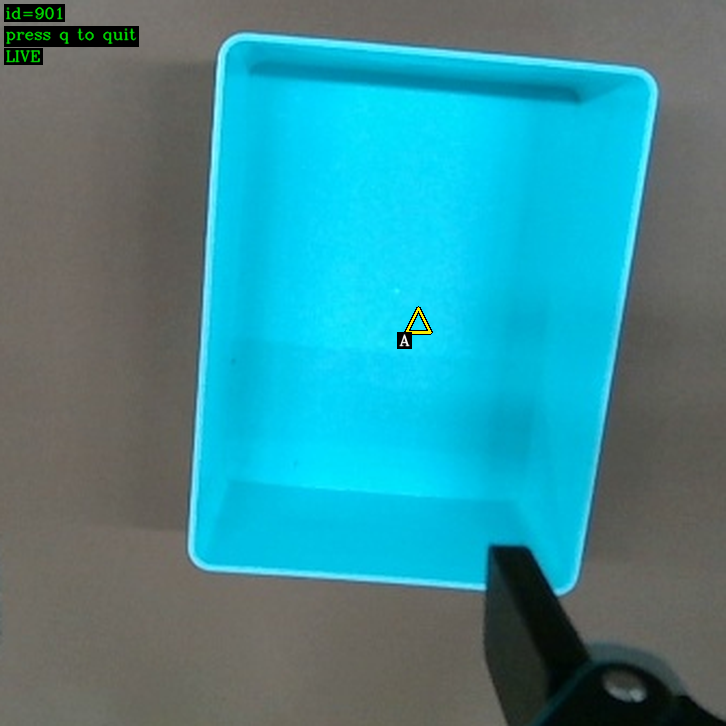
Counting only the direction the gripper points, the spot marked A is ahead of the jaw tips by 417 millimeters.
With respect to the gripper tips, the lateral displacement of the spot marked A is 94 millimeters to the right.
